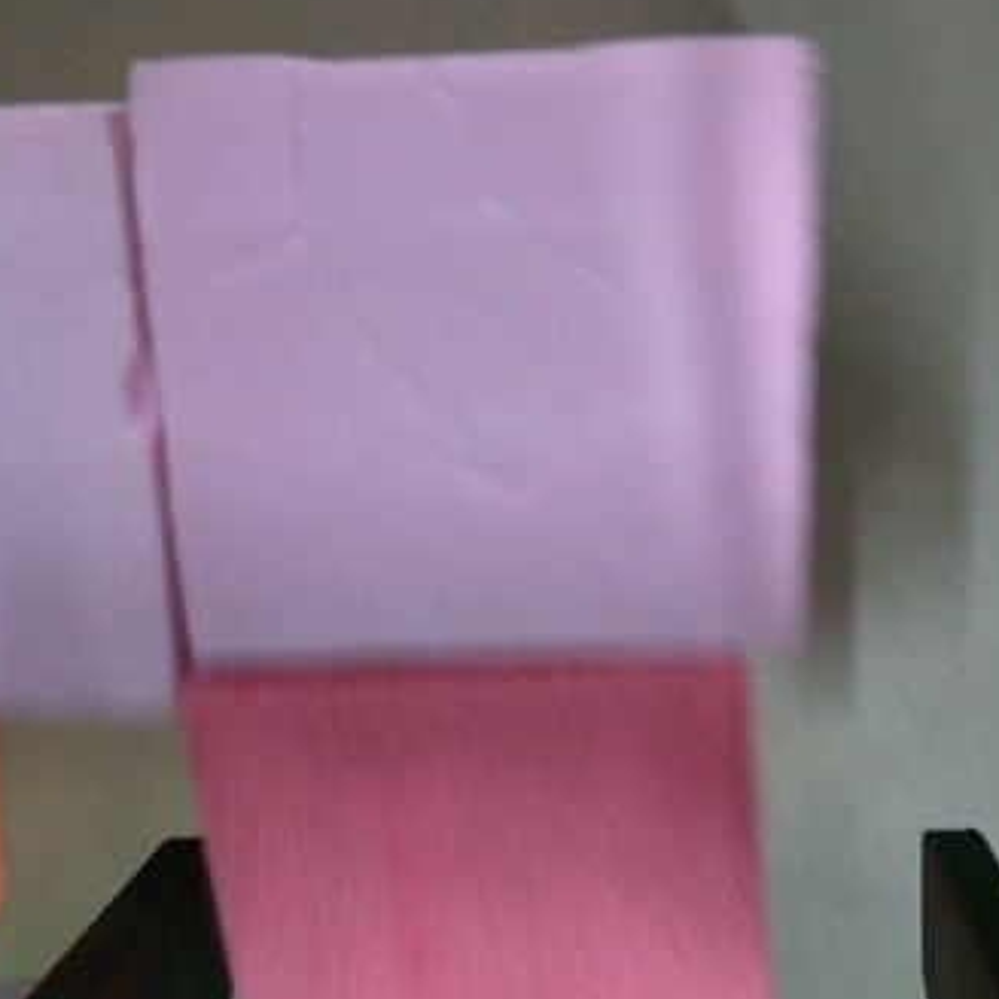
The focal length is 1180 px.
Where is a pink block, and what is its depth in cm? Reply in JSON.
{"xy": [488, 878], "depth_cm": 12.4}
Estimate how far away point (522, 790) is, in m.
0.122
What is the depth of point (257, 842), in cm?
12.4
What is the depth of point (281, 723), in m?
0.121
